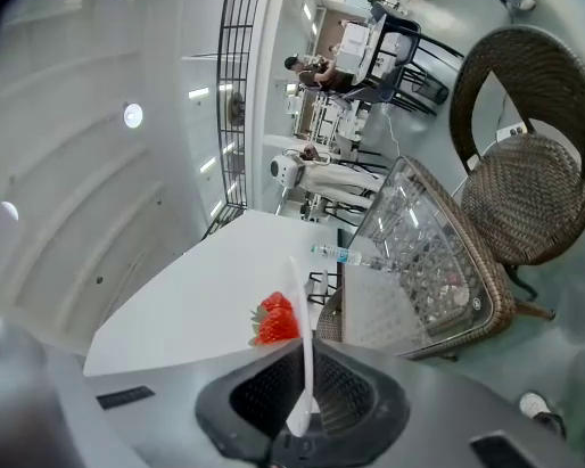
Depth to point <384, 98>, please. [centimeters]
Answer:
Approximately 119.2 cm.
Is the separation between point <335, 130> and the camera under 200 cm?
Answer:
Nope.
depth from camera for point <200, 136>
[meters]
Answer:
Approximately 5.276 m.
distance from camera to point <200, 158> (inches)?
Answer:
Approximately 222.7 in.
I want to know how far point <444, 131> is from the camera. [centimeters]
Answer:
Approximately 93.6 cm.
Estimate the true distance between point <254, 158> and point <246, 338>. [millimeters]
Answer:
Approximately 3960 mm.
